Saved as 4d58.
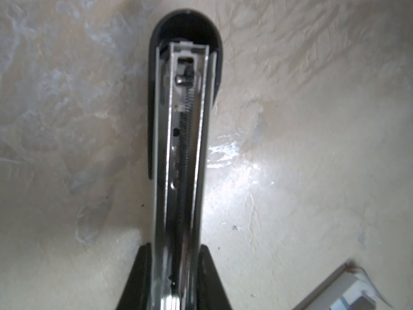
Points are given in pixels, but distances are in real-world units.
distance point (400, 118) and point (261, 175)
0.104 metres

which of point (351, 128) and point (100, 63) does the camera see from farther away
point (351, 128)

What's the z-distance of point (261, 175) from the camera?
0.126 metres

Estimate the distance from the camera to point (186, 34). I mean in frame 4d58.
0.071 metres

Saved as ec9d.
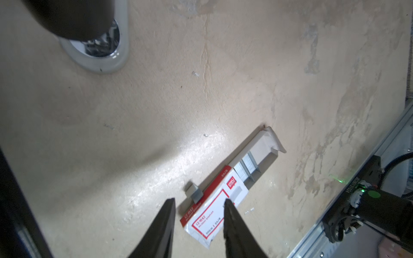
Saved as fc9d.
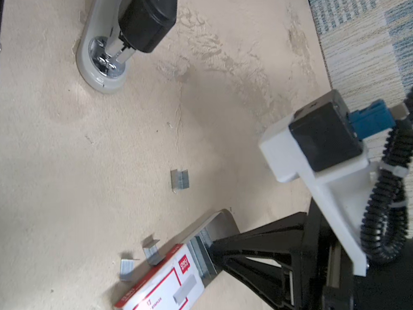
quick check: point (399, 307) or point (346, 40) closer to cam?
point (399, 307)

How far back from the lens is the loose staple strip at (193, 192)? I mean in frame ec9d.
0.143 metres

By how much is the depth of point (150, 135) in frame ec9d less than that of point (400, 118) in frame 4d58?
0.035 metres

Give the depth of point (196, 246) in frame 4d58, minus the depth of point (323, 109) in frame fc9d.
-0.061 metres

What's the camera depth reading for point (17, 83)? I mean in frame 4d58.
0.070 metres

